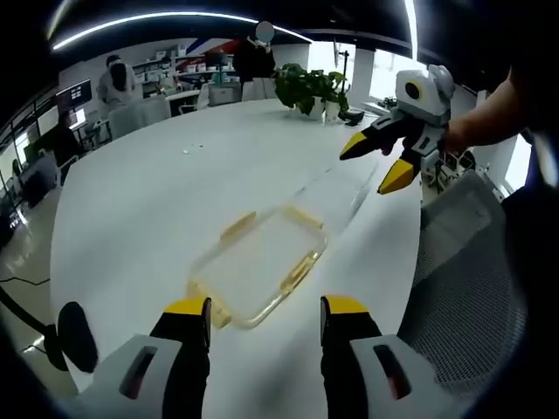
Going straight from the potted plant located at column 307, row 87 to the white table located at column 157, row 192 covers 713 millimeters.
Measured from the camera, the white table located at column 157, row 192 is 328 millimeters away.
Looking through the camera, the potted plant located at column 307, row 87 is about 662 millimeters away.
The camera is separated from the surface at column 253, row 260 by 231 millimeters.
Along the camera's viewing axis, the surface at column 314, row 304 is 190 millimeters out.
In the comparison between the surface at column 386, row 321 and the surface at column 264, row 101, the closer to the camera is the surface at column 386, row 321.
Measured from the camera, the closer of the surface at column 266, row 170 and the surface at column 268, row 291 is the surface at column 268, row 291.
